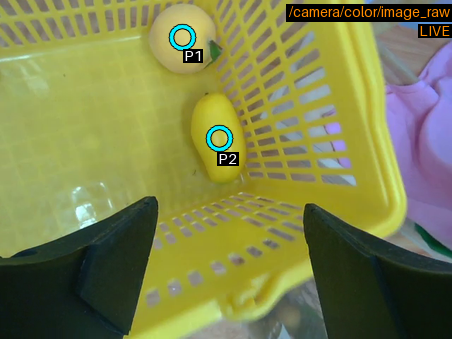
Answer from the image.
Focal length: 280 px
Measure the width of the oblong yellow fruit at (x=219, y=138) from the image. 66 mm
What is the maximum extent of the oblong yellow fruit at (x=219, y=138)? 114 mm
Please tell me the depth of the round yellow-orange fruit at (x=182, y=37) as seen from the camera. 320 mm
